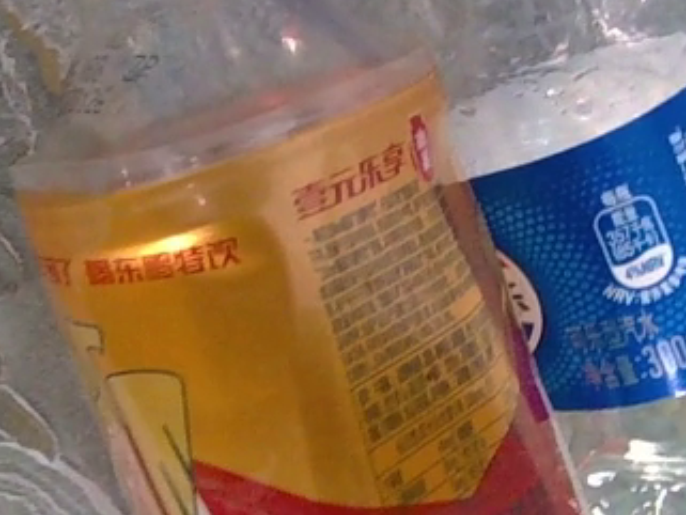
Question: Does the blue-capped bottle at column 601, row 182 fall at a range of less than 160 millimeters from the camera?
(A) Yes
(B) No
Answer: (A)

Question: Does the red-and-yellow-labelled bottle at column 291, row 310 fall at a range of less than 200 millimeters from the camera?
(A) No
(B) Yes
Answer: (B)

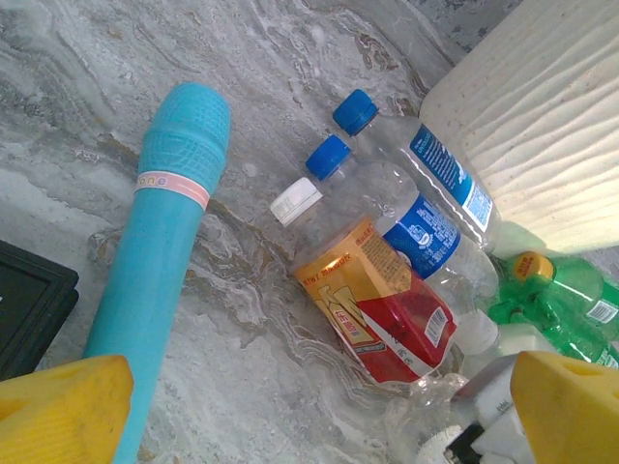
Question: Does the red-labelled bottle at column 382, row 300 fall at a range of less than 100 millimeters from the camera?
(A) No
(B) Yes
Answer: (A)

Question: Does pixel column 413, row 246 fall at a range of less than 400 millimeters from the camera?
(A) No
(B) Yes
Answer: (B)

